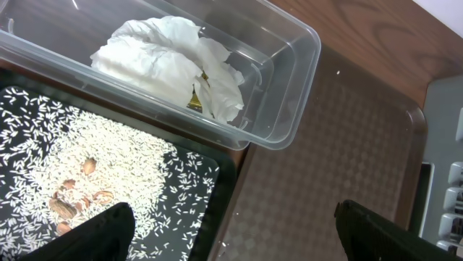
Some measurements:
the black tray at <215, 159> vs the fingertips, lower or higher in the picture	Higher.
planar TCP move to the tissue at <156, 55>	0.072 m left / 0.039 m up.
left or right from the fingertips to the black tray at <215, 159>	Left.
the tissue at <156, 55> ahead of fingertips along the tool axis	0.158 m.
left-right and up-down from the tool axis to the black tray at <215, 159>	0.022 m left / 0.091 m down.
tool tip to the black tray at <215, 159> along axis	0.182 m.
